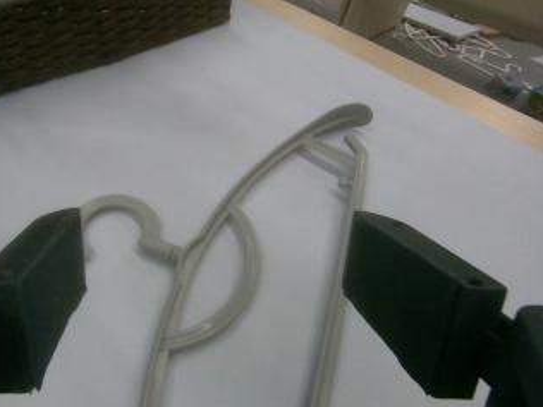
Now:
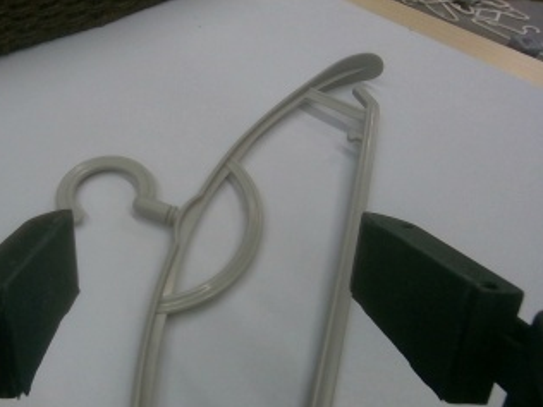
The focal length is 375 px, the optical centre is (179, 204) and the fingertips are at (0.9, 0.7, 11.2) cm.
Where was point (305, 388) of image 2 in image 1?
out of view
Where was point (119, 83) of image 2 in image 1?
[125, 122]
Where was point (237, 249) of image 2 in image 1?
[235, 289]
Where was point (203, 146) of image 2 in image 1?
[204, 188]
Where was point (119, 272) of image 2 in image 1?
[124, 309]
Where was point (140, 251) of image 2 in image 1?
[144, 289]
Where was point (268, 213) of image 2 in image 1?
[265, 254]
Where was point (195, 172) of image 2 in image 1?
[196, 213]
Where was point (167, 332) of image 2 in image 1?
[169, 369]
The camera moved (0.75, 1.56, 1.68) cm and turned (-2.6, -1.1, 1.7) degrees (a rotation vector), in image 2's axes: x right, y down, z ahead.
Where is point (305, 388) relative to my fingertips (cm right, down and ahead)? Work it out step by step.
In image 1: out of view, so can't triangulate
Depth by eye: about 18.3 cm
Right of the camera = (x - centre x) * depth / focal length = (305 - 179) * 18.3 / 375 = 6.1 cm
Down from the camera = (y - centre y) * depth / focal length = (388 - 204) * 18.3 / 375 = 9.0 cm
Offset = (right, down, depth) - fingertips = (6.1, 9.0, 18.3) - (0.9, 0.7, 11.2) = (5.2, 8.3, 7.1) cm
Would the fingertips close on that exact spot? no
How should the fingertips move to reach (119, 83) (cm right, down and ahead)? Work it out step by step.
In image 1: (125, 122)
Lens distortion: small
Without the rotation = (125, 122) rotated by (2.6, 1.1, -1.7) degrees = (129, 106)
Parallax in y = 106 - 83 = 23 px
Pixels from centre = 106 - 204 = -98 px
Depth = (focal length * move down - pixels from centre * move ahead) / parallax = (375 * 1.56 - (-98) * 1.68) / 23 = (585 - (-164.64)) / 23 = 749.64 / 23 = 32.6 cm
Right of the camera = (x - centre x) * depth / focal length = (119 - 179) * 32.6 / 375 = -5.2 cm
Down from the camera = (y - centre y) * depth / focal length = (83 - 204) * 32.6 / 375 = -10.5 cm
Offset = (right, down, depth) - fingertips = (-5.2, -10.5, 32.6) - (0.9, 0.7, 11.2) = (-6.1, -11.2, 21.4) cm
Would the fingertips close on that exact spot? no
